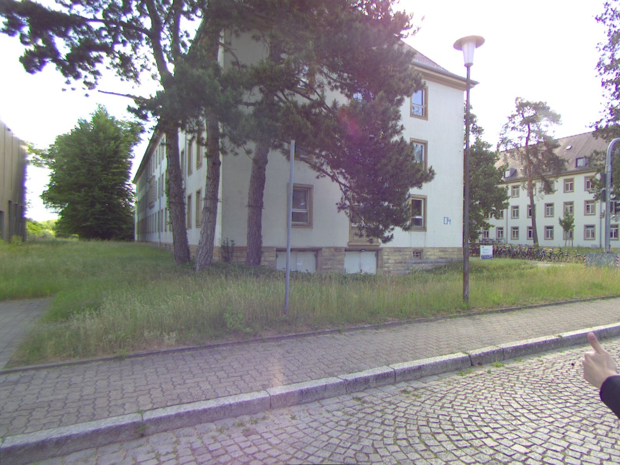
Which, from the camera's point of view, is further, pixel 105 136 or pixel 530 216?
pixel 530 216

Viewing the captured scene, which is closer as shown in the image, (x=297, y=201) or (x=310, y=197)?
(x=310, y=197)

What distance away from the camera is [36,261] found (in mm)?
14608

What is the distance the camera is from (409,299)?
25.6 ft

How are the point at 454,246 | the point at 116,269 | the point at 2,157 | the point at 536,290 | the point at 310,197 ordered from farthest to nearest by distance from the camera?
the point at 2,157 → the point at 454,246 → the point at 310,197 → the point at 116,269 → the point at 536,290

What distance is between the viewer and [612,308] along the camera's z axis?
7.94m

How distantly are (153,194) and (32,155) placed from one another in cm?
4544

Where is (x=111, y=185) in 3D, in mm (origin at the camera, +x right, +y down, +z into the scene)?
(-25726, -5802, 50838)

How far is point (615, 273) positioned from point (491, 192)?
27252mm

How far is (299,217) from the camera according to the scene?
23.2 meters

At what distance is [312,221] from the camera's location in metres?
20.8

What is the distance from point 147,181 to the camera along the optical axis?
52905mm

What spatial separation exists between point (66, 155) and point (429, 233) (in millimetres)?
41959

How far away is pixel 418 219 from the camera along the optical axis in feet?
82.1

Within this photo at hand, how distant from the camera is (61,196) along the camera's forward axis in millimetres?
43127

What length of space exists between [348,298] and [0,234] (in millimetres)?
34343

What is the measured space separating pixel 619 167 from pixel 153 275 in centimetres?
3483

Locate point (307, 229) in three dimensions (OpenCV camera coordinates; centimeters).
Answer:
(-11, -18, 2062)

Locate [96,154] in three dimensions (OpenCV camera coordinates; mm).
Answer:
(-24290, -8547, 44753)

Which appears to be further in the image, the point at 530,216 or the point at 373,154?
the point at 530,216

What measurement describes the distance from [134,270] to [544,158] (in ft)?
176

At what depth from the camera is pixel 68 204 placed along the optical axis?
43.4 meters

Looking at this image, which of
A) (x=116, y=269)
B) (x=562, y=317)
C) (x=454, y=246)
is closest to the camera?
(x=562, y=317)
